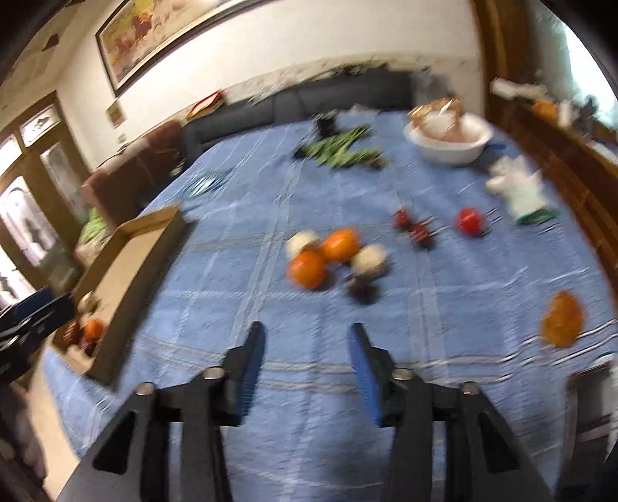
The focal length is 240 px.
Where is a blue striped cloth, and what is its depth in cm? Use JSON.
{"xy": [460, 311], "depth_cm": 16.2}
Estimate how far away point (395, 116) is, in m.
0.512
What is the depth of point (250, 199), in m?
0.367
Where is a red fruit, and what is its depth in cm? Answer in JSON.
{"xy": [471, 222], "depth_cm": 19.8}
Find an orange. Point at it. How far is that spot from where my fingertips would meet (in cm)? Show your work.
Where the fingertips would meet: pixel (307, 331), depth ≈ 12.9 cm
Orange: pixel (308, 269), depth ≈ 20.5 cm
Forward = object depth − fingertip depth = 20.5 − 12.9 = 7.6 cm
Right of the fingertips ≈ 0.1 cm
Down from the fingertips ≈ -3.4 cm
Straight-line distance = √(forward² + right² + down²) = √(7.6² + 0.1² + (-3.4)²) = 8.3 cm
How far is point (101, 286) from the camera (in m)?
0.321
